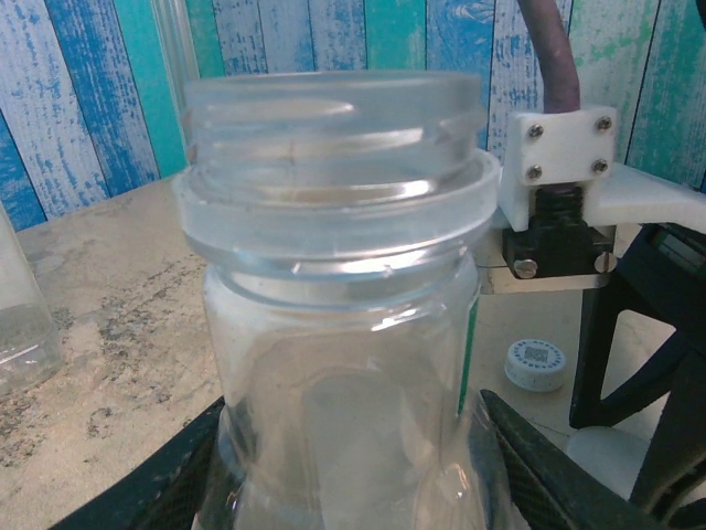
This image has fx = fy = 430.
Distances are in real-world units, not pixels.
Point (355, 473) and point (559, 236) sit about 8 cm from each other.
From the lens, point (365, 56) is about 58 cm away.
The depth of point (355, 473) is 8 cm.
